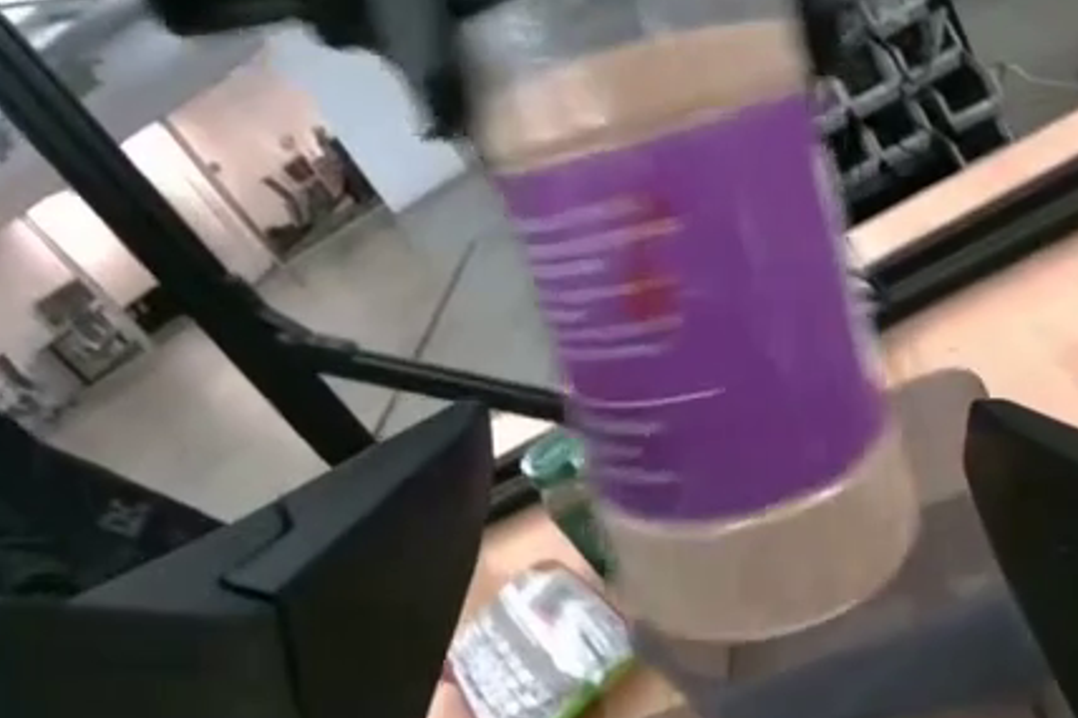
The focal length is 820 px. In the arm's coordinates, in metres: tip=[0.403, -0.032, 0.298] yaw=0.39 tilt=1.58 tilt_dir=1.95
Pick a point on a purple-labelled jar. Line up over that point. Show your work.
Purple-labelled jar: at (683, 275)
Where the gripper would land: (727, 430)
Gap right in the picture ≈ 0.006 m (measured in the arm's xy plane; from this camera angle, the point appears left of the landing spot)
Gap up in the picture ≈ 0.001 m
Picture right, in the arm's axes = (cos(yaw), sin(yaw)) = (cos(0.39), sin(0.39)) = (0.925, 0.380)
Picture up, in the arm's axes = (-sin(yaw), cos(yaw)) = (-0.380, 0.925)
Move = gap right × picture right + gap up × picture up = 0.006 × (0.925, 0.380) + 0.001 × (-0.380, 0.925) = (0.005, 0.003) m
Target = tip + move = (0.403, -0.032) + (0.005, 0.003) = (0.408, -0.029) m
Length of the move = √(0.005² + 0.003²) = 0.006 m
Already lined up (within 0.02 m)? 0.006 < 0.02, so yes
